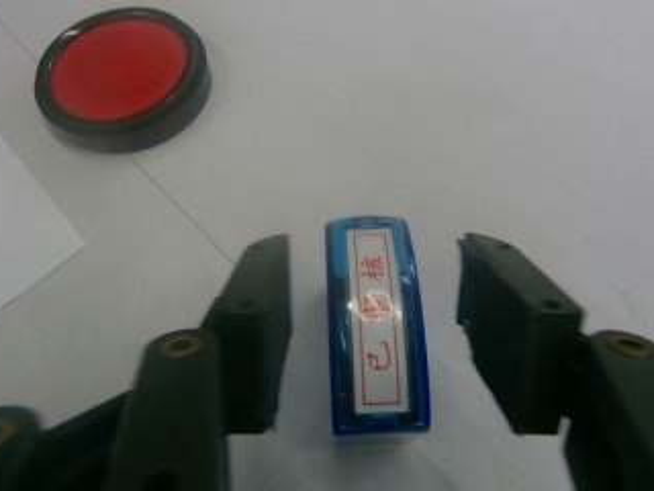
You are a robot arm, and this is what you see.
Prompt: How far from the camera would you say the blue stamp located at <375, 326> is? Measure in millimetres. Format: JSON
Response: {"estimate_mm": 103}

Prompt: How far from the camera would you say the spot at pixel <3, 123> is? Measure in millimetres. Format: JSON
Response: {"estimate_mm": 188}

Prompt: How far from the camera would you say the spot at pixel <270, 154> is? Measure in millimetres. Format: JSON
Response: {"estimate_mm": 177}

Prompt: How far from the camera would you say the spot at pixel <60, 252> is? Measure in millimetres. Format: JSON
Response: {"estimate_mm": 163}

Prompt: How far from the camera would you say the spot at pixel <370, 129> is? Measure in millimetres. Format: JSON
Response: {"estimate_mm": 181}

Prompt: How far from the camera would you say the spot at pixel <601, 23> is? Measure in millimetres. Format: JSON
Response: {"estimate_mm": 202}

